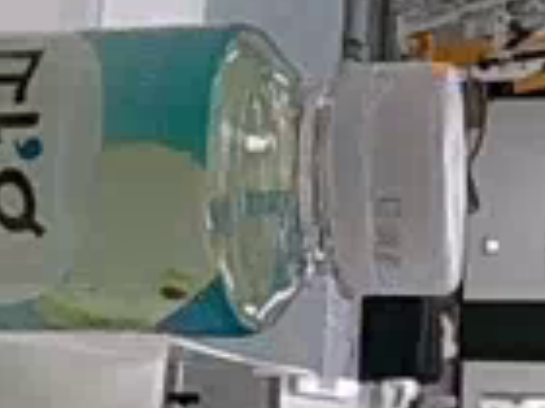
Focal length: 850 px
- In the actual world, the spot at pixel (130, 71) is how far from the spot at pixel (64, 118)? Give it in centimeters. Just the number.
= 1.2
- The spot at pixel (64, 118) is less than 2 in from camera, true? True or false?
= false
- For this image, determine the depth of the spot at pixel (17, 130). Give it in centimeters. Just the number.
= 13.8
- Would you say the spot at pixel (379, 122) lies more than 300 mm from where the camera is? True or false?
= false
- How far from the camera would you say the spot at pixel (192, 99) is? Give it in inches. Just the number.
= 5.2
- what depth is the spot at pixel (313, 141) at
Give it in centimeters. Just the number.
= 13.7
